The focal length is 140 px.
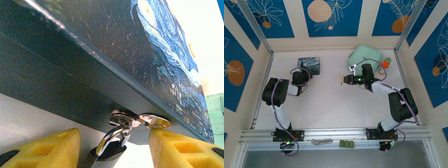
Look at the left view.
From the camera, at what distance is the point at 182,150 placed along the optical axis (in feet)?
0.235

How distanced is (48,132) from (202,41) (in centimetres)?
43.1

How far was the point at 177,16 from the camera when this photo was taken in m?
0.328

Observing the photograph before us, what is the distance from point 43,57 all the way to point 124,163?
0.427 feet

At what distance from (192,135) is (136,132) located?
0.043m

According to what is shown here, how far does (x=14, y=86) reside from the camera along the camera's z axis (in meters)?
0.072

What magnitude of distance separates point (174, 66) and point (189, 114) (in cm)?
3.6

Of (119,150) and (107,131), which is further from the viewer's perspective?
(107,131)

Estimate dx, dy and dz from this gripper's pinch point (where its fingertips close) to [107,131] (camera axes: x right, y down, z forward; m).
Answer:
(-0.006, 0.008, 0.029)

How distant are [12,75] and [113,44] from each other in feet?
0.165

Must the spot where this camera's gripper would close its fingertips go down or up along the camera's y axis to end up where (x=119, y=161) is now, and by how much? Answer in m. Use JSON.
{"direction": "down", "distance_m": 0.040}

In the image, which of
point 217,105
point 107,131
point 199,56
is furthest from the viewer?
point 199,56

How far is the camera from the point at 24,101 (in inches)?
3.41

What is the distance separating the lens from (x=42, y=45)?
42 millimetres

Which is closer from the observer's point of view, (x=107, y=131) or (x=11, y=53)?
(x=11, y=53)

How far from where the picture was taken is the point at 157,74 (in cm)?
7.6

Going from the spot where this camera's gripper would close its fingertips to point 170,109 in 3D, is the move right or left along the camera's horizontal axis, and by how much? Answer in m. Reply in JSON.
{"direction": "right", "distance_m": 0.030}

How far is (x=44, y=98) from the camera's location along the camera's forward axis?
0.081m

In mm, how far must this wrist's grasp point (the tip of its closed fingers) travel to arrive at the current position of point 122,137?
6

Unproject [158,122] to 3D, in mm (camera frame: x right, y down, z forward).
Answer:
(27, 23, 82)

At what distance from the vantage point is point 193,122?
9.7 centimetres

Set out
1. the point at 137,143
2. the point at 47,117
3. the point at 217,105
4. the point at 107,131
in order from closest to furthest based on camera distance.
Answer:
the point at 47,117, the point at 107,131, the point at 137,143, the point at 217,105

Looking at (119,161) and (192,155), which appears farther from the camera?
(119,161)

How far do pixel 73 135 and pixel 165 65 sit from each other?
7.2 cm

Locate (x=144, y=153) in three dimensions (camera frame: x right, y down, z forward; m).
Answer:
(0.039, 0.084, 0.163)

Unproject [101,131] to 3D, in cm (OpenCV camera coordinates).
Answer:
(-0.9, 4.4, 12.6)

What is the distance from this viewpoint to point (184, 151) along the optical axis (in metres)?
0.072
